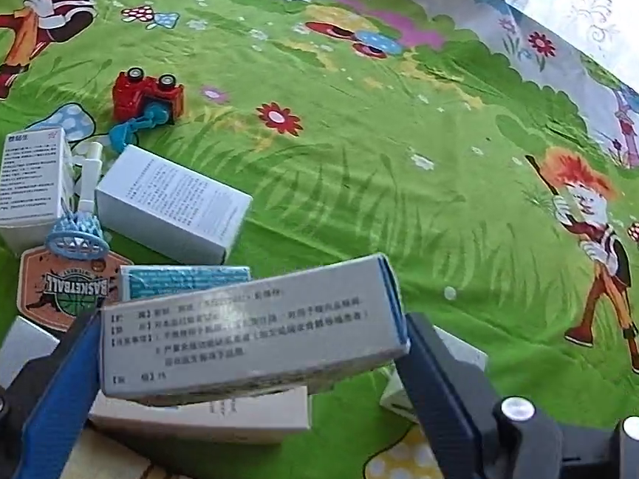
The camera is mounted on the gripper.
Once the photo is flipped left to right, which side of the frame holds the red plastic toy car located at (146, 95), right or left? Answer: Right
Poking the red plastic toy car located at (146, 95) so it moves toward the image's vertical centre line: right or left side? Answer: Left
Cutting the print down the middle and keeping only the left piece, would you still have most of the pale blue-grey box located at (173, 204)? Answer: Yes
